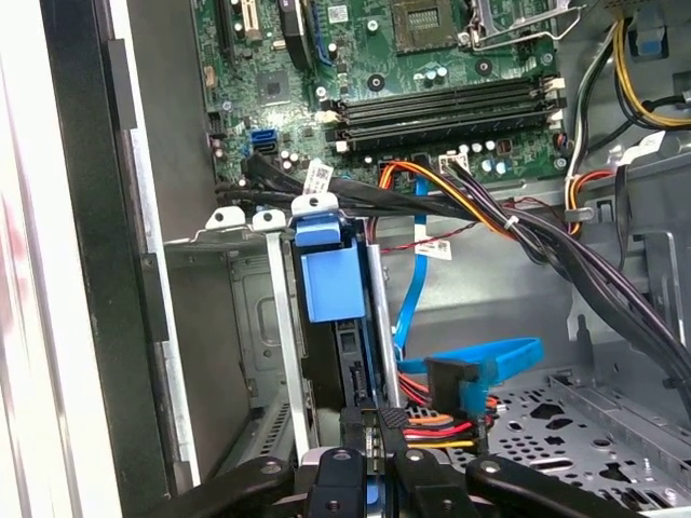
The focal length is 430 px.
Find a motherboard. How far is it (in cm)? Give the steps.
Location: (356, 85)
Opposite edges: (204, 93), (563, 87)
Size in pixels = √((563 − 204)² + (93 − 87)²) = 359 px
Actual size ≈ 24.1 cm
Depth = focal length × actual size / size in pixels = 430 × 24.1 / 359 = 28.9 cm
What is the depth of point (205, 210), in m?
0.25
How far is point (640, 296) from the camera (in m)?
0.20
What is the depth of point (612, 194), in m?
0.24
